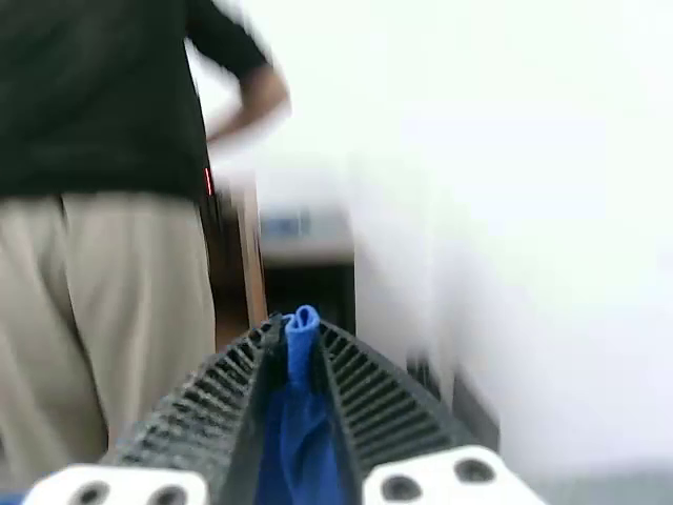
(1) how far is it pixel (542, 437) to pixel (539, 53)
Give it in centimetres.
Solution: About 70.2 centimetres, straight-line.
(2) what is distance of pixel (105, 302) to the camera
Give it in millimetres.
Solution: I'd say 618 millimetres.
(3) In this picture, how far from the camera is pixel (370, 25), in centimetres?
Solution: Depth: 140.5 centimetres.
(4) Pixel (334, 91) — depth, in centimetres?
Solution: Around 157.9 centimetres.
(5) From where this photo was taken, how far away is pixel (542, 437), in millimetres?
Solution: Maybe 910 millimetres.
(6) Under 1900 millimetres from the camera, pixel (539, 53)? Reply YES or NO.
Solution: YES
